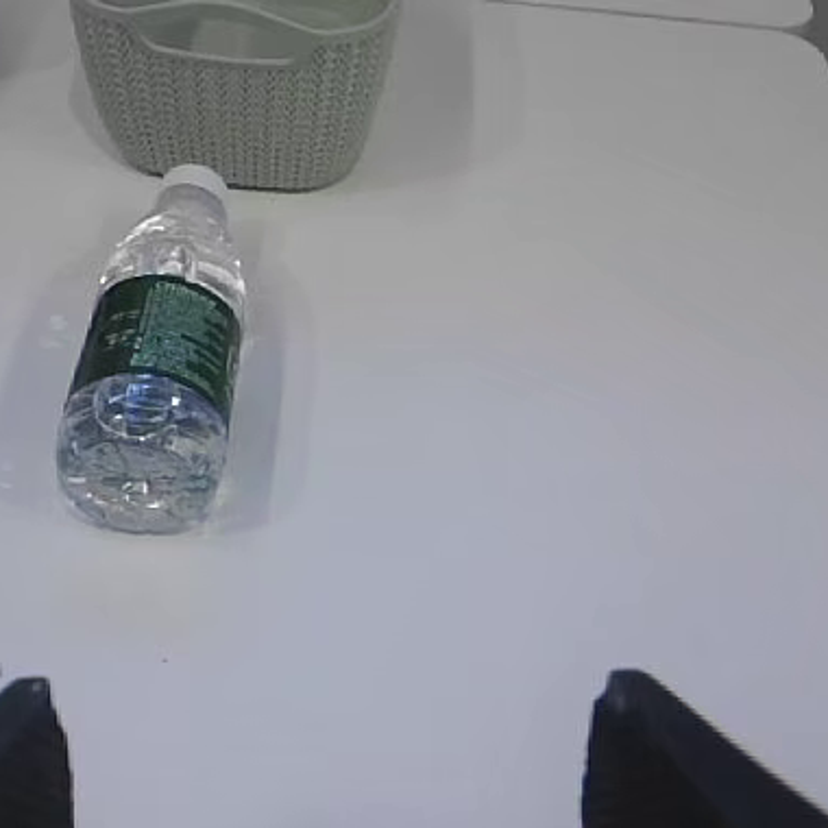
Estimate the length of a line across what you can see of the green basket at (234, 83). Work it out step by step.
True size ≈ 13.5 cm
Edges: (92, 95), (380, 95)
Apparent size = 380 - 92 = 288 px
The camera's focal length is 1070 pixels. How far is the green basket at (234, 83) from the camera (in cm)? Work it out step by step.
Depth = focal length × true size / apparent size = 1070 × 13.5 / 288 = 50.2 cm
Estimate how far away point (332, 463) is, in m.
0.43
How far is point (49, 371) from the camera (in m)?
0.45
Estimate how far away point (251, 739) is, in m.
0.35
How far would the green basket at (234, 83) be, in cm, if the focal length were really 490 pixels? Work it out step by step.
Depth = focal length × true size / apparent size = 490 × 13.5 / 288 = 23.0 cm
